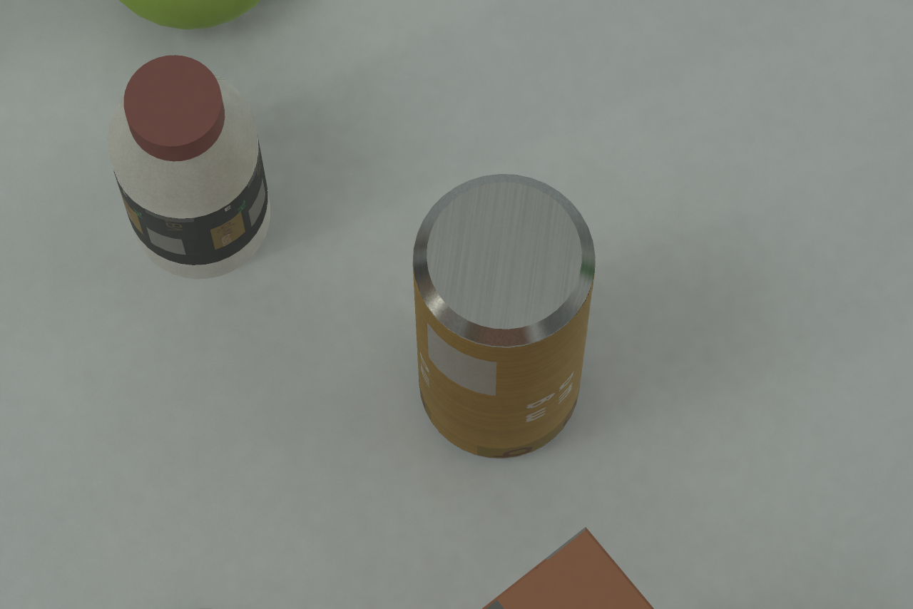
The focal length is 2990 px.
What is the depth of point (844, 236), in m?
1.01
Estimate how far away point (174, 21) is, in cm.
99.9
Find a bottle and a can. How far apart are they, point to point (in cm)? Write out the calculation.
Bottle: at (189, 168), depth ≈ 92.5 cm
Can: at (501, 313), depth ≈ 85.9 cm
Gap across the image ≈ 10.6 cm
Depth gap = 92.5 − 85.9 = 6.6 cm
Straight-line distance = √(gap across the image² + depth gap²) = √(10.6² + 6.6²) = 12.5 cm
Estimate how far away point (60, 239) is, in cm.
100.8
